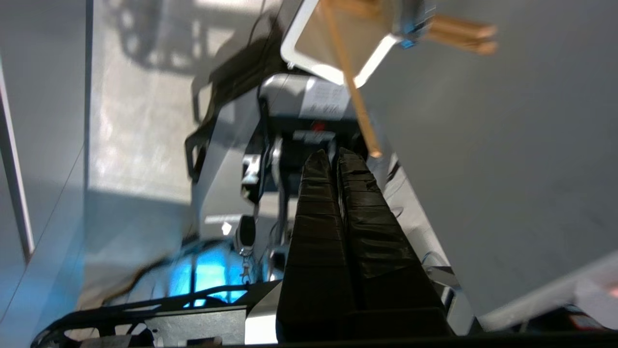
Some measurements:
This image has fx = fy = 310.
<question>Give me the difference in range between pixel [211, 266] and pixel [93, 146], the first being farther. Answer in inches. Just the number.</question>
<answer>24</answer>
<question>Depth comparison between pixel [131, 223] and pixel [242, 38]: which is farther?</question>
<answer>pixel [131, 223]</answer>
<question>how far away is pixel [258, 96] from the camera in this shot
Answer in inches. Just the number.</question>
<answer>26</answer>
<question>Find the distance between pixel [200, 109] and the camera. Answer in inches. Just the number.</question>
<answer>38</answer>
